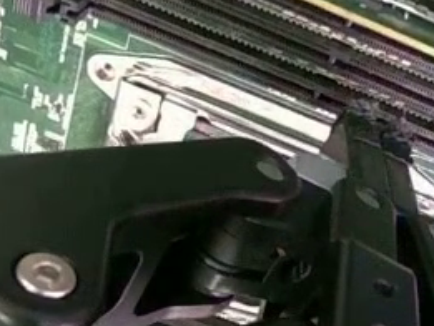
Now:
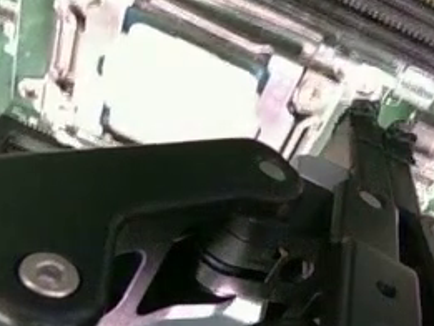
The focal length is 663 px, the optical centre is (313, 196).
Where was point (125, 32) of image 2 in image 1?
hidden
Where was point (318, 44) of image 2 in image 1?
hidden
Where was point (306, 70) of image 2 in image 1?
hidden
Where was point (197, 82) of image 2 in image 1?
hidden
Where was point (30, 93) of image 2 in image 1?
hidden
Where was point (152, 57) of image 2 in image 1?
hidden
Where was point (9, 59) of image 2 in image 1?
hidden
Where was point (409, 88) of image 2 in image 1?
out of view
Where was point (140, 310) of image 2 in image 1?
on the gripper
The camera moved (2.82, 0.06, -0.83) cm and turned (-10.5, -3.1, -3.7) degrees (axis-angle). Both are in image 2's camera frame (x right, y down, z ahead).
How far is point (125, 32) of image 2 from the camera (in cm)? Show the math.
In image 1: hidden, so can't triangulate
Depth by eye ≈ 18.4 cm
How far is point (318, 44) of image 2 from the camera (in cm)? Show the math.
In image 1: hidden, so can't triangulate
Depth by eye ≈ 18.0 cm
